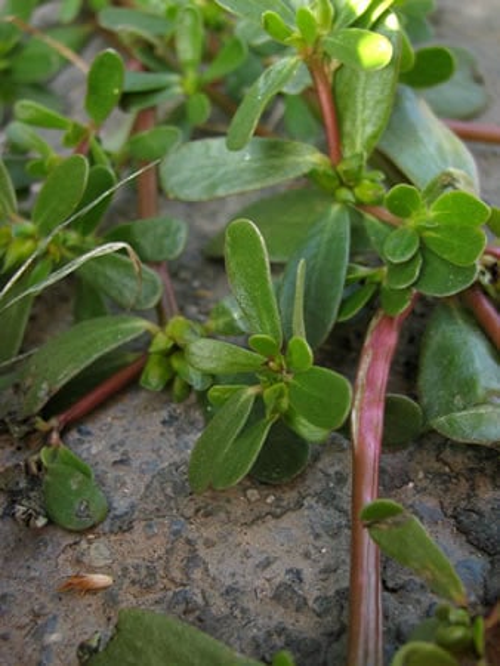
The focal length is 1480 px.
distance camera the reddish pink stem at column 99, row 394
about 22.6 cm
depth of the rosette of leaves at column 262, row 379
about 20.7 cm
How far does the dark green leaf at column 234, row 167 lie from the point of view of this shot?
about 23.3 cm
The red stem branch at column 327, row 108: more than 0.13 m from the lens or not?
yes
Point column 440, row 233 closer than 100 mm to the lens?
no
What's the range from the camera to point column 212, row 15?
about 27.2 cm
